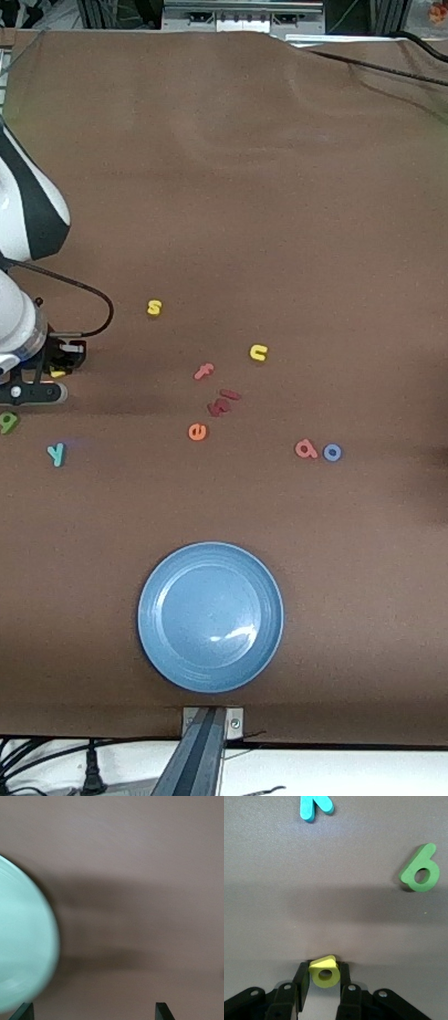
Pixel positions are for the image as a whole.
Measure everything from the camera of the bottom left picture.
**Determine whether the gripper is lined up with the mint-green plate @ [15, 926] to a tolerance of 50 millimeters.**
No

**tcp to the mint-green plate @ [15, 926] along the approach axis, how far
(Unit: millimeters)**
86 millimeters

